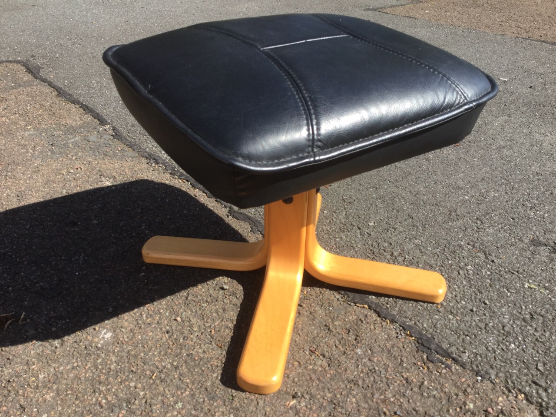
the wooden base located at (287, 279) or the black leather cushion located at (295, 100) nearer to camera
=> black leather cushion
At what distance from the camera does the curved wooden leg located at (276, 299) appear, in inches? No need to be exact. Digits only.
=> 44
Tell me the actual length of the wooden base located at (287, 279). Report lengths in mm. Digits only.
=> 432
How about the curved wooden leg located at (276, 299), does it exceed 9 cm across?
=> No.
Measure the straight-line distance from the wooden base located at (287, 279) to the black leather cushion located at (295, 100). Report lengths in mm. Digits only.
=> 345
